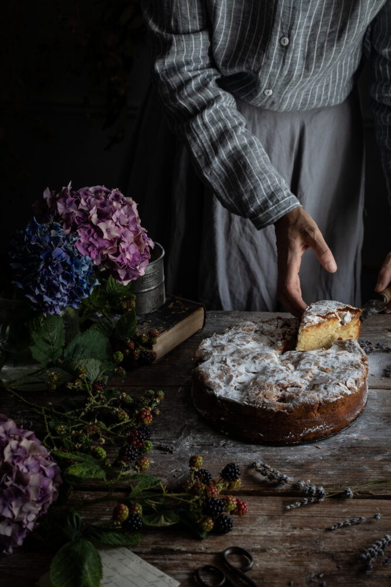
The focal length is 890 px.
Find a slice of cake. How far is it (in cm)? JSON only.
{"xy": [327, 324], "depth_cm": 127.3}
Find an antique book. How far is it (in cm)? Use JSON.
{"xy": [173, 323], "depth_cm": 136.8}
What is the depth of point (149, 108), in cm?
173.8
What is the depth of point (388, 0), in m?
1.47
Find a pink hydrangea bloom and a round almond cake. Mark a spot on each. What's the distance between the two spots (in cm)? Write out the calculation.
Pink hydrangea bloom: at (104, 228), depth ≈ 118.1 cm
Round almond cake: at (278, 383), depth ≈ 115.8 cm
Difference across the image ≈ 30.8 cm
Depth difference = 118.1 − 115.8 = 2.3 cm
Total distance = √(difference across the image² + depth difference²) = √(30.8² + 2.3²) = 30.9 cm
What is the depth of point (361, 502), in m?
1.05
